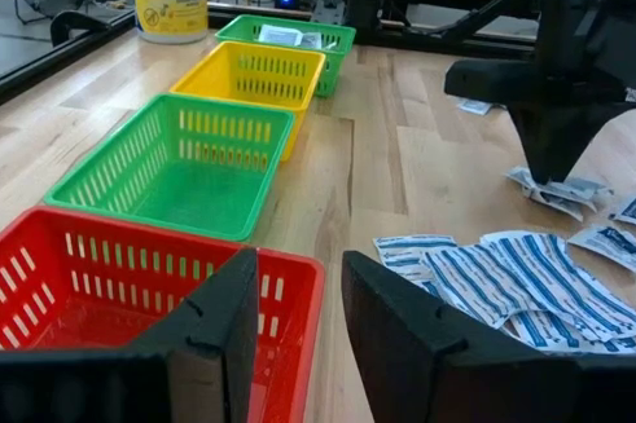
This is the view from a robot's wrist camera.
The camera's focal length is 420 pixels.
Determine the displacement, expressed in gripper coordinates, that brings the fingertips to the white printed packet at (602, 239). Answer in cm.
Right by 25.3 cm, down by 8.9 cm, forward by 19.7 cm.
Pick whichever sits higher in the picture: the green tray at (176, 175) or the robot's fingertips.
The green tray at (176, 175).
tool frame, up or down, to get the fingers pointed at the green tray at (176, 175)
Down.
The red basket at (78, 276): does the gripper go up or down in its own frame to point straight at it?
Down.
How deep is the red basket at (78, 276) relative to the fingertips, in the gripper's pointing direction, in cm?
Around 12.4 cm.
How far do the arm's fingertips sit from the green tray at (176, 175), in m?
Around 0.284 m.
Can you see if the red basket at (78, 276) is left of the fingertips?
Yes.
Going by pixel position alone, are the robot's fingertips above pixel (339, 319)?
Yes.
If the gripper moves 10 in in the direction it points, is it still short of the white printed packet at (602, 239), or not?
No.
